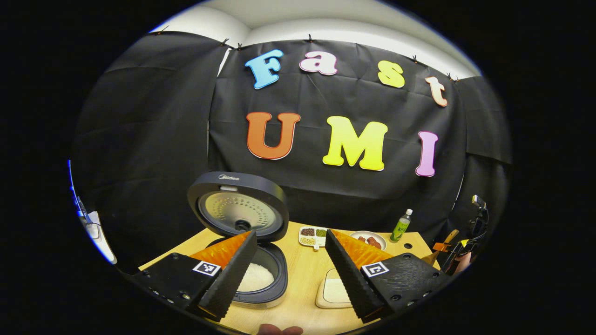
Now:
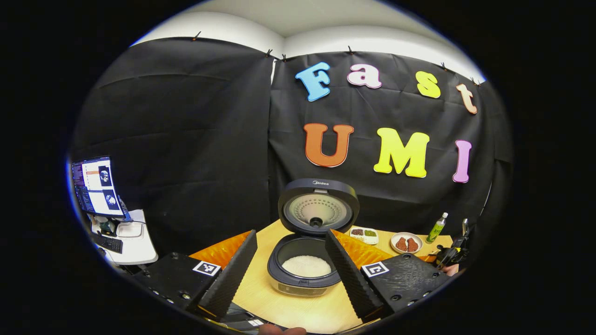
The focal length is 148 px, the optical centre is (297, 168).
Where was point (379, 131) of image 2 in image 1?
[329, 119]
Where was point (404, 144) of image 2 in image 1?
[358, 134]
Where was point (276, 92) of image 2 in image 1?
[222, 81]
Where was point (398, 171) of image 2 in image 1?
[351, 163]
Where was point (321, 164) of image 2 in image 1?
[264, 157]
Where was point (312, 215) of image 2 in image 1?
[236, 217]
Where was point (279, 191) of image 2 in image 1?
hidden
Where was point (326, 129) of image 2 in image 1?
[270, 117]
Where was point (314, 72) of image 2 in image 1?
[266, 60]
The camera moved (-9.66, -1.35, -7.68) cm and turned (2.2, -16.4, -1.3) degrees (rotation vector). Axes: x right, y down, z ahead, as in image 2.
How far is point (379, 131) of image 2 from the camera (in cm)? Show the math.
Same point in image 1: (329, 119)
Lens distortion: too large to triangulate
Estimated depth ~ 73.3 cm
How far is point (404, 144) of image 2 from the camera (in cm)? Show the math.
Same point in image 1: (358, 134)
Lens distortion: too large to triangulate
Estimated depth ~ 67.1 cm
